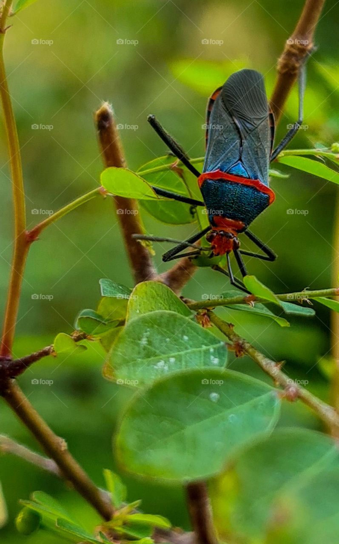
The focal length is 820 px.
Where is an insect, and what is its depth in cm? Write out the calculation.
Pixel: (233, 168)
Edge pixels: (215, 268), (251, 71)
Apparent span = sqrt((251 - 215)**2 + (268 - 71)**2) = 200 px
Real span ~ 1.8 cm
Depth = focal length * real span / apparent span = 820 * 1.8 / 200 = 7.4 cm
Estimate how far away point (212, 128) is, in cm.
7.7
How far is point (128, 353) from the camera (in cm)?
5.0
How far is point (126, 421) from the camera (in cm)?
4.6
